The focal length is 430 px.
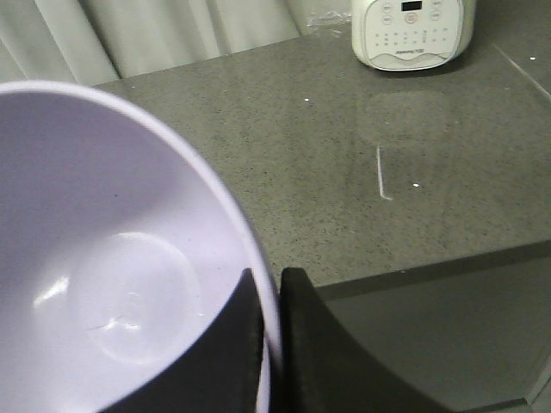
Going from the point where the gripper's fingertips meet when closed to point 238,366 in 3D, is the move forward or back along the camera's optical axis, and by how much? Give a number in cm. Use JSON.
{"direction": "back", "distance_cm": 5.0}

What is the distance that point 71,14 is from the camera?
0.833 m

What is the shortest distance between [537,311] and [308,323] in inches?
27.71

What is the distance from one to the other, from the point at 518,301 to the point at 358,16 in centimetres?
49.7

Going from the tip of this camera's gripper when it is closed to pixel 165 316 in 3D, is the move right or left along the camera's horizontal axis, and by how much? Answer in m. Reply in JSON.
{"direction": "left", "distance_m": 0.040}

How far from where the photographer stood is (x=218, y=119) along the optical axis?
2.497 feet

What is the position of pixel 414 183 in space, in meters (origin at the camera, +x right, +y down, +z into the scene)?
(0.183, -0.012, 0.566)

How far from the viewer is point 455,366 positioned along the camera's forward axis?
0.763m

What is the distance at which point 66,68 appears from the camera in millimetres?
922

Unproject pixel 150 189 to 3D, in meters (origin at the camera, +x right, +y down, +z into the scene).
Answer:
(-0.043, -0.001, 0.146)

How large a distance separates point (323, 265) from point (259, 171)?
7.80 inches

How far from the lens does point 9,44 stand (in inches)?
34.01

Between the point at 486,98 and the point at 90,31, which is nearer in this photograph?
the point at 486,98

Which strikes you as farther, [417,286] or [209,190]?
[417,286]

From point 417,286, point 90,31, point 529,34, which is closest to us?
point 417,286

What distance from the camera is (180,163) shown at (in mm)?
134

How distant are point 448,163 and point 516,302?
0.754 ft

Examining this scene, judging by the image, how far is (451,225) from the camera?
0.509 m

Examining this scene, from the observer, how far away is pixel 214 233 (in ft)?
0.465

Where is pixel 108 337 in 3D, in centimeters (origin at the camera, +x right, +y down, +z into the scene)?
(-6.1, 5.3, 15.6)

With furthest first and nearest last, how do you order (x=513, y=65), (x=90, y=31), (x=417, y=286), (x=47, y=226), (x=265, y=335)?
(x=90, y=31)
(x=513, y=65)
(x=417, y=286)
(x=47, y=226)
(x=265, y=335)

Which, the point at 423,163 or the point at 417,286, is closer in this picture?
the point at 417,286

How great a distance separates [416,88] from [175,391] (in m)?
0.721

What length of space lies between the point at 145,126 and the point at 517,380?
3.279 feet

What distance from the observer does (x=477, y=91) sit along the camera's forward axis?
672 millimetres

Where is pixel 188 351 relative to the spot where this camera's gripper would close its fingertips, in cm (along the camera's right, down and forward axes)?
(-1.6, -0.2, -4.5)

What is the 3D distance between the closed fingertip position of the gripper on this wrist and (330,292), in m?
0.391
